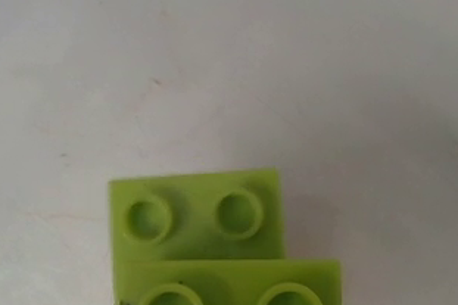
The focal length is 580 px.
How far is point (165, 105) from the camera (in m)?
0.187
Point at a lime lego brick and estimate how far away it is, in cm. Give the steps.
Position in the image: (203, 215)
Endpoints: (112, 225), (281, 212)
Span in the image = sqrt((281 - 112)**2 + (225 - 212)**2) = 169 px
Actual span ~ 2.6 cm
Depth = focal length * actual span / span in the image = 580 * 2.6 / 169 = 8.9 cm
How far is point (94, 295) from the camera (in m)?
0.185
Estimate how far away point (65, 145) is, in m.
0.190
